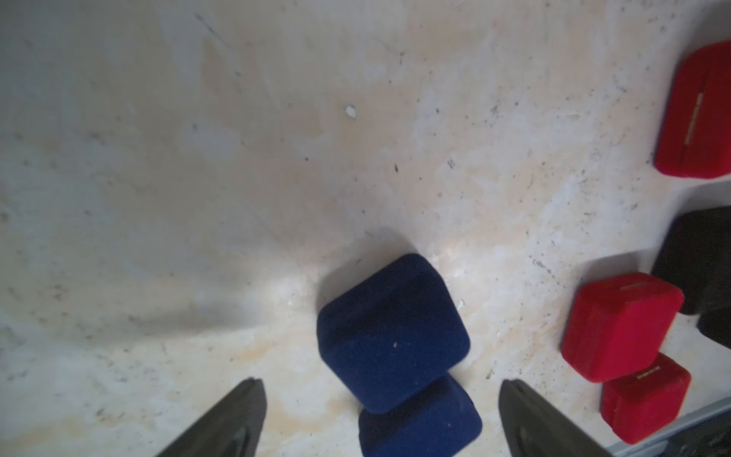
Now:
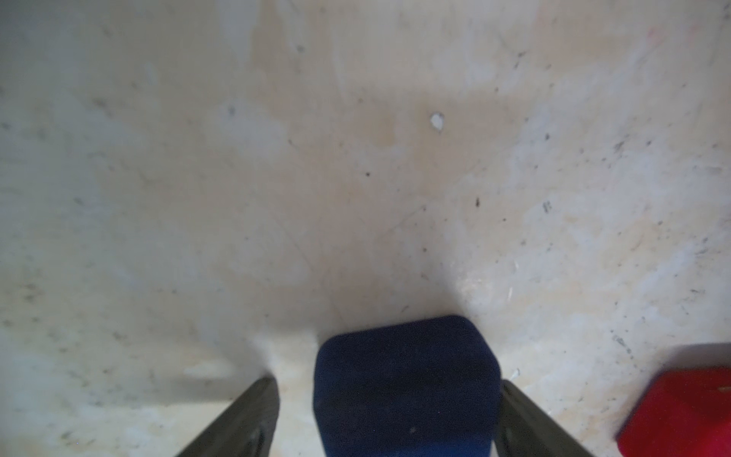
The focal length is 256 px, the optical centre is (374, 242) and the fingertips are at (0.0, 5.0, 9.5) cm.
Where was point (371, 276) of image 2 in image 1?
[326, 239]
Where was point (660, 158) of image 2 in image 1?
[529, 114]
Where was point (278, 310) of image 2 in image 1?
[257, 277]
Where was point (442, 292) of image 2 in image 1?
[385, 244]
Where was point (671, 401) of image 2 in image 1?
[587, 305]
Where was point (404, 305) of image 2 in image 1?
[357, 259]
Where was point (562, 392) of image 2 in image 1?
[504, 314]
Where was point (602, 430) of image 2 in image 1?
[547, 343]
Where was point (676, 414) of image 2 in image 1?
[591, 314]
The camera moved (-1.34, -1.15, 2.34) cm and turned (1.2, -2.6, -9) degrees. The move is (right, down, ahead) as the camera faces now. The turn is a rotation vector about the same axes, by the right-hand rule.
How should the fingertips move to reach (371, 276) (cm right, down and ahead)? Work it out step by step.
Same point in image 1: (326, 239)
Lens distortion: small
Corrected for the turn = (326, 239) rotated by (-1.2, 2.6, 9) degrees = (339, 238)
Disparity in y = 238 − 276 = -38 px
Pixels from centre = 238 − 242 = -4 px
Depth = (focal length × move down − pixels from centre × move ahead) ÷ disparity = (256 × (-1.15) − (-4) × 2.34) ÷ (-38) = (-294.4 − (-9.36)) ÷ (-38) = -285.04 ÷ (-38) = 7.5 cm
Right of the camera = (x − centre x) × depth ÷ focal length = (371 − 374) × 7.5 ÷ 256 = -0.1 cm
Down from the camera = (y − centre y) × depth ÷ focal length = (276 − 242) × 7.5 ÷ 256 = 1.0 cm
Offset = (right, down, depth) − fingertips = (-0.1, 1.0, 7.5) − (0.0, 5.0, 9.5) = (-0.1, -4.0, -2.0) cm
Between the fingers? no
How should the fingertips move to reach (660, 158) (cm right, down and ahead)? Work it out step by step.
Same point in image 1: (529, 114)
Lens distortion: small
Corrected for the turn = (529, 114) rotated by (-1.2, 2.6, 9) degrees = (562, 144)
Disparity in x = 562 − 660 = -98 px
Pixels from centre = 562 − 374 = 188 px
Depth = (focal length × move right − pixels from centre × move ahead) ÷ disparity = (256 × (-1.34) − 188 × 2.34) ÷ (-98) = (-343.04 − 439.92) ÷ (-98) = -782.96 ÷ (-98) = 8.0 cm
Right of the camera = (x − centre x) × depth ÷ focal length = (660 − 374) × 8.0 ÷ 256 = 8.9 cm
Down from the camera = (y − centre y) × depth ÷ focal length = (158 − 242) × 8.0 ÷ 256 = -2.6 cm
Offset = (right, down, depth) − fingertips = (8.9, -2.6, 8.0) − (0.0, 5.0, 9.5) = (8.9, -7.6, -1.5) cm
Between the fingers? no
